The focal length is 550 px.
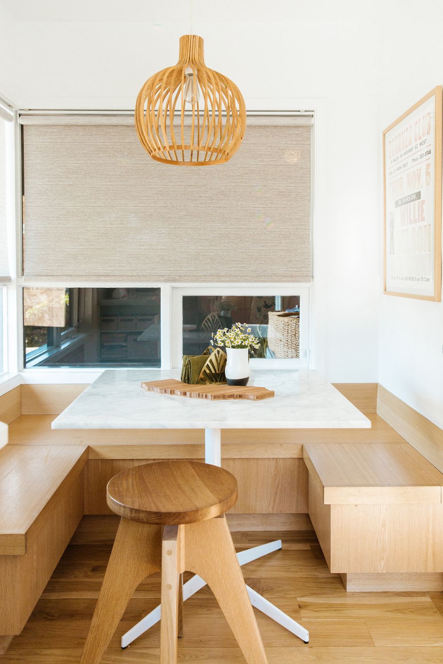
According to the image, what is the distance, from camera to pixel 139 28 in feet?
9.62

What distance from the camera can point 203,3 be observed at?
273cm

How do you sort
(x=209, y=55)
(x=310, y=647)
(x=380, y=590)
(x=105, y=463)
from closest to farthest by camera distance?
(x=310, y=647)
(x=380, y=590)
(x=105, y=463)
(x=209, y=55)

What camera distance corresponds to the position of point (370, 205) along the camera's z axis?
119 inches

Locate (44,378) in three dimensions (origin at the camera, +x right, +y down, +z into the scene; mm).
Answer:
(-992, 263, 3078)

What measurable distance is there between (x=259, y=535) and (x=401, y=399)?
0.95 metres

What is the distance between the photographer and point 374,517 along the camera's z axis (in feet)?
6.58

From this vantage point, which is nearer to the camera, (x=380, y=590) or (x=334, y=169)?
(x=380, y=590)

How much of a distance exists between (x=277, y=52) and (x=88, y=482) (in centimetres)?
242

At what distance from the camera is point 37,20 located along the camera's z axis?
2912 millimetres

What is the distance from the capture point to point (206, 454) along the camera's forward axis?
81.0 inches

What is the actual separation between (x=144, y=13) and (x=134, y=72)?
28 centimetres

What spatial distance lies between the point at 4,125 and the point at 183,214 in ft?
3.46

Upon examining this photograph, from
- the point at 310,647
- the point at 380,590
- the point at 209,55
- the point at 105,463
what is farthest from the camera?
the point at 209,55

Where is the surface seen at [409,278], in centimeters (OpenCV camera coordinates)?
(85, -24, 249)

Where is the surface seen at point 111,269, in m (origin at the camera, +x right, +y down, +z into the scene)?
(-0.61, -0.34, 3.02)

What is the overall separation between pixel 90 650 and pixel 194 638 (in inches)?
15.4

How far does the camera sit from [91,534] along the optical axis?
2484mm

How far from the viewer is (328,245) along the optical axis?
3041mm

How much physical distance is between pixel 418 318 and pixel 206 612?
1496 millimetres

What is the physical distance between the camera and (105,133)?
2980 millimetres

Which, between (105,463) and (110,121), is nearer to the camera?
(105,463)

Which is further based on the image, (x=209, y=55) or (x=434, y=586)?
(x=209, y=55)
